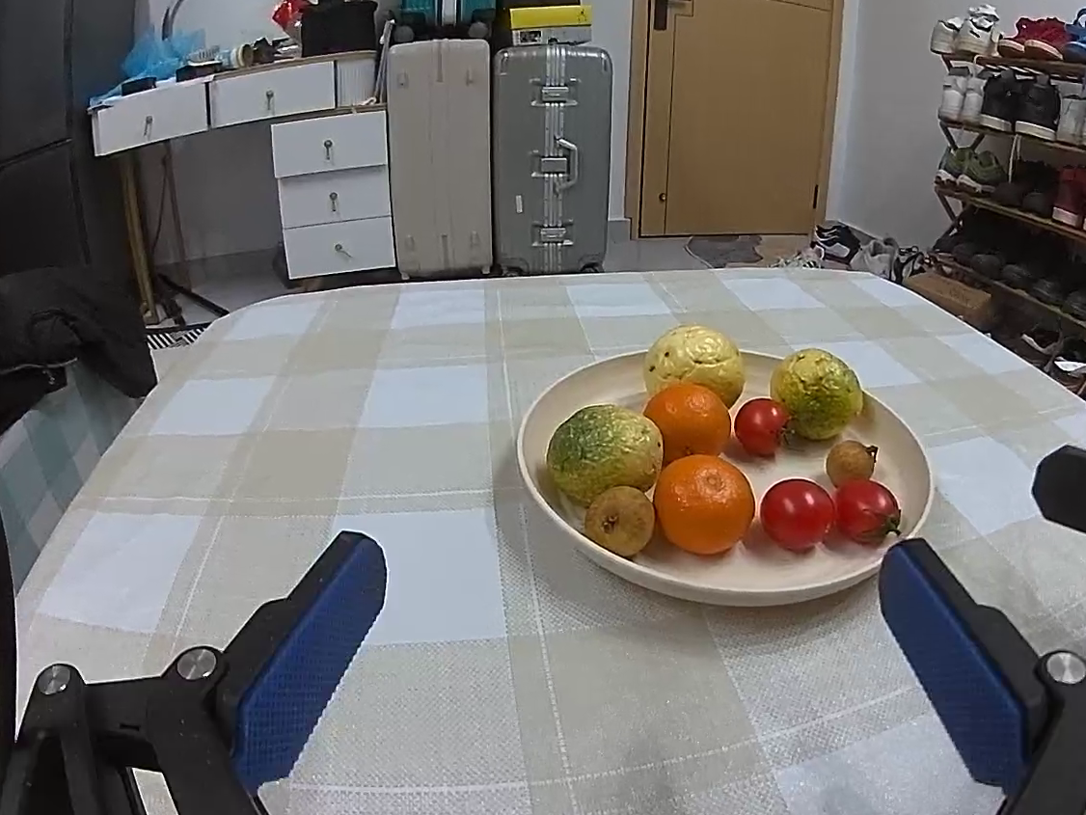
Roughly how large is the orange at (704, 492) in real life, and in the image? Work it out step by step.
True span ≈ 3.9 cm
Opposite edges: (704, 455), (704, 555)
Span in pixels = 555 - 455 = 100 px
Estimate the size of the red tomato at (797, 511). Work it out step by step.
True span ≈ 2.9 cm
Opposite edges: (771, 538), (821, 488)
Span in pixels = √((821 - 771)² + (538 - 488)²) = 71 px
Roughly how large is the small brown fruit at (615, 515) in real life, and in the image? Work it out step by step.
True span ≈ 2.7 cm
Opposite edges: (592, 502), (652, 536)
Span in pixels = √((652 - 592)² + (536 - 502)²) = 69 px
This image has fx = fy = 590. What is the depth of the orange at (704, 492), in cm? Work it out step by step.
Distance from the camera = focal length × true span / span in pixels = 590 × 3.9 / 100 = 23.0 cm
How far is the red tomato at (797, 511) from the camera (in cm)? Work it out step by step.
Distance from the camera = focal length × true span / span in pixels = 590 × 2.9 / 71 = 24.1 cm
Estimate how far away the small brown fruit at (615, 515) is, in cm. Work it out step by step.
Distance from the camera = focal length × true span / span in pixels = 590 × 2.7 / 69 = 23.1 cm
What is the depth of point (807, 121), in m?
2.33
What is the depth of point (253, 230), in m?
1.79
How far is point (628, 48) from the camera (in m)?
1.99
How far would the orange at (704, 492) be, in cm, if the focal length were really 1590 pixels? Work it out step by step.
Distance from the camera = focal length × true span / span in pixels = 1590 × 3.9 / 100 = 62.0 cm
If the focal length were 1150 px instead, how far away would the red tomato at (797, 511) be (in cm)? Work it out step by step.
Distance from the camera = focal length × true span / span in pixels = 1150 × 2.9 / 71 = 47.0 cm
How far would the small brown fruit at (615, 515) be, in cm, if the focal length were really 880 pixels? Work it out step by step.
Distance from the camera = focal length × true span / span in pixels = 880 × 2.7 / 69 = 34.4 cm
